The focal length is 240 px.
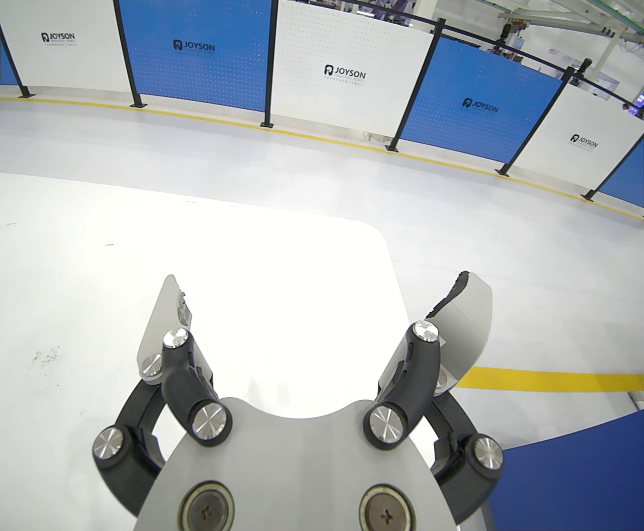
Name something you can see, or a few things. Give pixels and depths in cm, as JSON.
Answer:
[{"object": "tabletop", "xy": [227, 261], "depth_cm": 36.5}]

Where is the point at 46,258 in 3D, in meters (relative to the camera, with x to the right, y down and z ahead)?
(-0.354, -0.002, 0.324)

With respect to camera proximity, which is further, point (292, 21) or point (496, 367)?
point (292, 21)

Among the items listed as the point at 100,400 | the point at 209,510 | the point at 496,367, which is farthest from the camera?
the point at 496,367

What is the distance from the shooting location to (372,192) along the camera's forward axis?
1.893 m

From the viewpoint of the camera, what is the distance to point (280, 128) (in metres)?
2.426

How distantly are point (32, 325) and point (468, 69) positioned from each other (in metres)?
3.076

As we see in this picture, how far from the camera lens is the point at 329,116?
2322 millimetres

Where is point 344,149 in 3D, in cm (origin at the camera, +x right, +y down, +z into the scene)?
(40.1, -107.9, 232.8)

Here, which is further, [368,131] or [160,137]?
[368,131]

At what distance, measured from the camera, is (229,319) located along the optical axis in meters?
0.302

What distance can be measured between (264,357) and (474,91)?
300.3 cm

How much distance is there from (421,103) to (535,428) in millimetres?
2586

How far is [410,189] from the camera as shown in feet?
6.642

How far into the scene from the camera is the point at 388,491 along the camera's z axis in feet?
0.155

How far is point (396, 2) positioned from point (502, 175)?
7.158 ft

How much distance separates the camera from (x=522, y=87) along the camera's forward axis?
2.018m

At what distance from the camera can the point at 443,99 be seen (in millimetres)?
2163
